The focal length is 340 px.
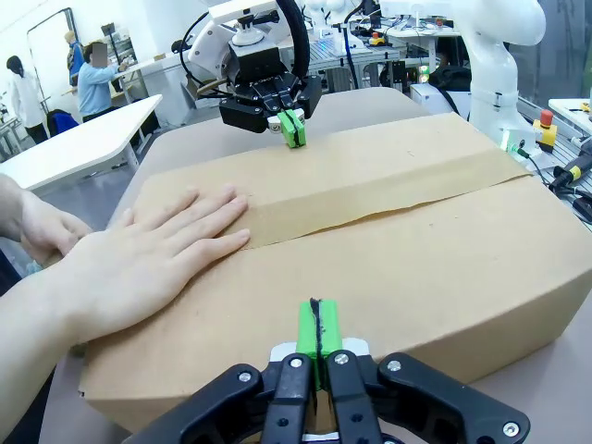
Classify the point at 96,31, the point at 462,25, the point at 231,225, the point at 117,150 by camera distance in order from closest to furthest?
1. the point at 231,225
2. the point at 462,25
3. the point at 117,150
4. the point at 96,31

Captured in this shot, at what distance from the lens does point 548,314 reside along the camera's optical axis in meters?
0.17

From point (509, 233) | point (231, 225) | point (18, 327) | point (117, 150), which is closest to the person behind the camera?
point (18, 327)

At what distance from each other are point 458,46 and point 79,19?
440.7 centimetres

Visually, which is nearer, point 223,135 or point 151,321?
point 151,321

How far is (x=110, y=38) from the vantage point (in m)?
3.24

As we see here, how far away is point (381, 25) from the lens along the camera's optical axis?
6.751 ft

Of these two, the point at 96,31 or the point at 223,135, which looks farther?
the point at 96,31

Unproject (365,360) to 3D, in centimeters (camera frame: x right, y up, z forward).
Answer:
(2.6, -4.9, 11.4)

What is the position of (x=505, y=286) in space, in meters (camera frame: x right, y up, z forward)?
(0.118, -0.034, 0.160)

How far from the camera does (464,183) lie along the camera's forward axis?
9.36 inches

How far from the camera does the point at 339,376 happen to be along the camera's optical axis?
0.10 metres

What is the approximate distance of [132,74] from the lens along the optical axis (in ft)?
9.25

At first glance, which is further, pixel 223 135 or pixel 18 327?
pixel 223 135

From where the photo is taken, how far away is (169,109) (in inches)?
138.49

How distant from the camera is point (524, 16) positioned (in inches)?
16.05

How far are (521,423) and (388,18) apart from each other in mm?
2475

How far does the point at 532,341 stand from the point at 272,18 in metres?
0.42

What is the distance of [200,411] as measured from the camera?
3.57 inches

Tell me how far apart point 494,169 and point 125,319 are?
0.29 metres

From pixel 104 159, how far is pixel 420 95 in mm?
1697

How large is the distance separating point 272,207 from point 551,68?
352.0 cm

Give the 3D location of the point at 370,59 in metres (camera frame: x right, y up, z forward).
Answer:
(0.462, 1.015, 1.834)
